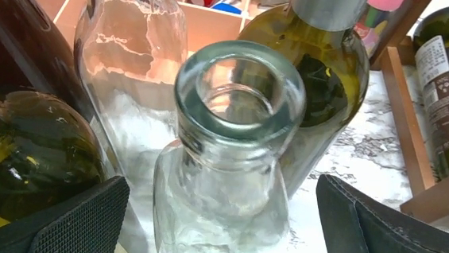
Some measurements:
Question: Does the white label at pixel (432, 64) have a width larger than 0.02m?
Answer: yes

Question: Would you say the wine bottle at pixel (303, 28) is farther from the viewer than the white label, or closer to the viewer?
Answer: closer

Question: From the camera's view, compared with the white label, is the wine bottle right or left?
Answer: left

